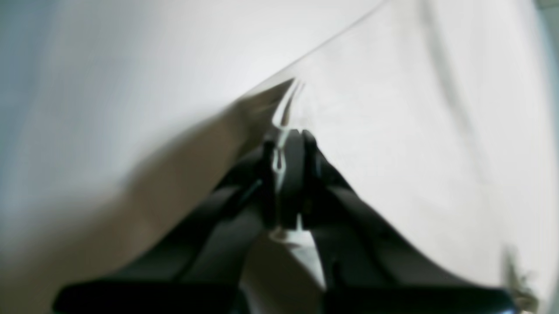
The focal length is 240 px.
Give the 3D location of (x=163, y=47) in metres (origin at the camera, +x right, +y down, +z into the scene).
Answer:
(-0.085, -0.080, 0.168)

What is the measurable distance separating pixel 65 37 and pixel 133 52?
0.037 meters

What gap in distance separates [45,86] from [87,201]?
0.074m

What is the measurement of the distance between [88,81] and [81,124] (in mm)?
28

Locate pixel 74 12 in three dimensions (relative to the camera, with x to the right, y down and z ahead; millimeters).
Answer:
(-132, -93, 147)

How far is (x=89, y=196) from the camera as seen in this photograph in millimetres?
152

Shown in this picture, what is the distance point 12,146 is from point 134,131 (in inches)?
2.48

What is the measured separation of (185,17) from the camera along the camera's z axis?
0.174 m

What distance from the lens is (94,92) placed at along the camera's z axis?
15.0cm

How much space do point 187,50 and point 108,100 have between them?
64mm

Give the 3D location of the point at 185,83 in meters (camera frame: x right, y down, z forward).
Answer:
(-0.072, -0.056, 0.174)

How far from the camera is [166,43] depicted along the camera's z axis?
16.8 centimetres

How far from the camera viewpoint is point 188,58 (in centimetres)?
17.5

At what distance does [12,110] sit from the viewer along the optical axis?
133 millimetres

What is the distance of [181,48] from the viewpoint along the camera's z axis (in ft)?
0.567

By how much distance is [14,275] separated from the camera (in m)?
0.136

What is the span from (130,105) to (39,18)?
69 mm

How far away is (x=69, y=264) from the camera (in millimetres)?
147
